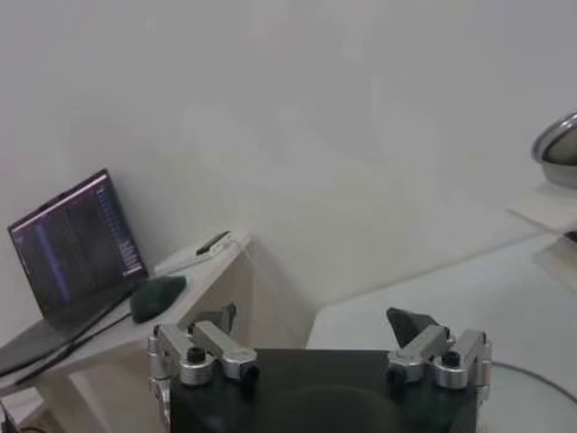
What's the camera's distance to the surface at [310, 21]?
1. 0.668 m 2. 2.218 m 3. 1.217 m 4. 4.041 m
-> 1
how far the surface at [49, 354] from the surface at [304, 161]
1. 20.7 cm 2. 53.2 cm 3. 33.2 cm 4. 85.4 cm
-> 2
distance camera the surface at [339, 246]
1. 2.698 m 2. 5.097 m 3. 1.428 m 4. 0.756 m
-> 4
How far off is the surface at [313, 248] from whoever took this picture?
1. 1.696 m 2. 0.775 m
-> 2
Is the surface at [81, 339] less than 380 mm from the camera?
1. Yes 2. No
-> 2
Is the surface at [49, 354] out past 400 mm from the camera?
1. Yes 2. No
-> 1
